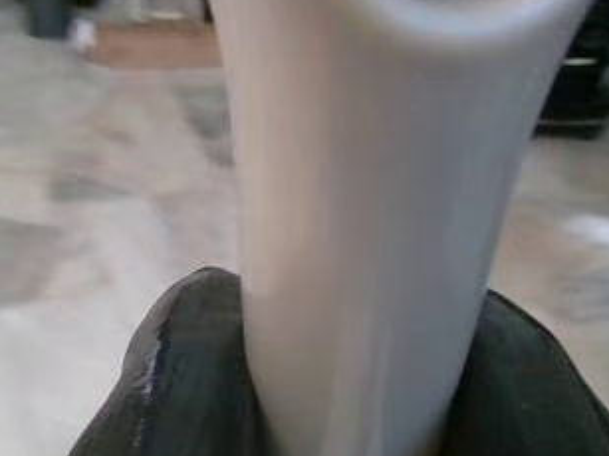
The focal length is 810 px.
Along the camera's viewing axis, the broom handle located at (367,236) is 6 centimetres out.
The distance from the surface at (377,401) to the surface at (463,336) is 1 centimetre.
Measured point to point, the surface at (520,320) and the broom handle located at (367,236) are 3 centimetres apart.
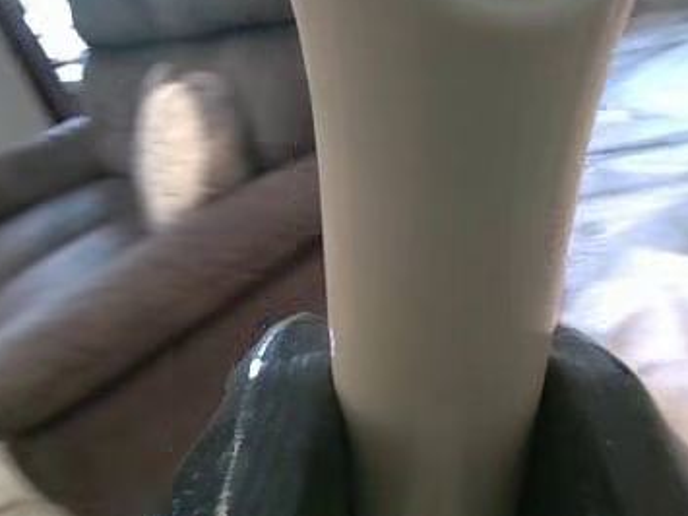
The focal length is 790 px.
Along the camera's viewing axis, the surface at (547,354) is 8 centimetres out.
The distance from the surface at (547,354) to the surface at (477,421) is 1 centimetre.
Measured point to point, the surface at (613,365) and the surface at (477,181) are 3 centimetres apart.
